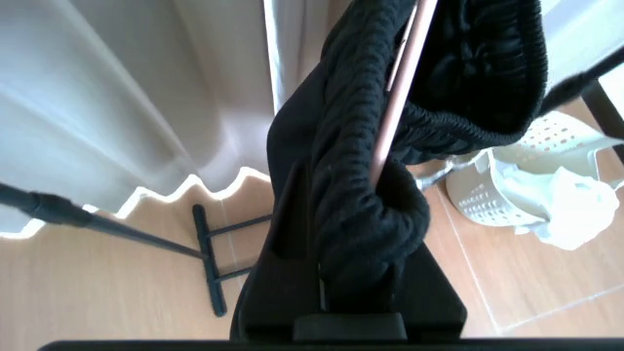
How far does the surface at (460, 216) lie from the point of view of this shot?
Estimated at 49.4 in.

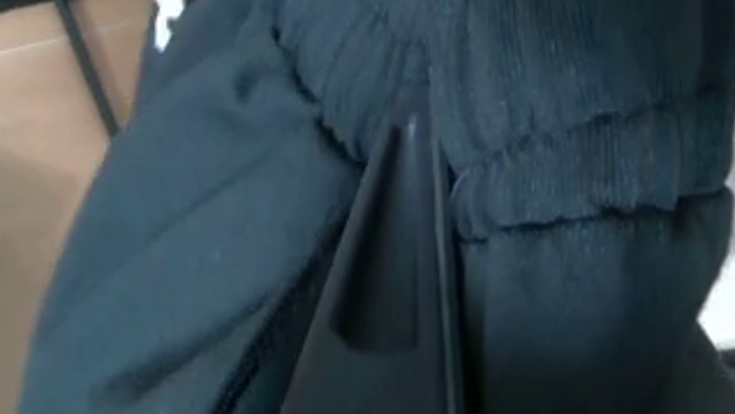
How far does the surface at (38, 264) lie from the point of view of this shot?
Estimated at 45.2 in.

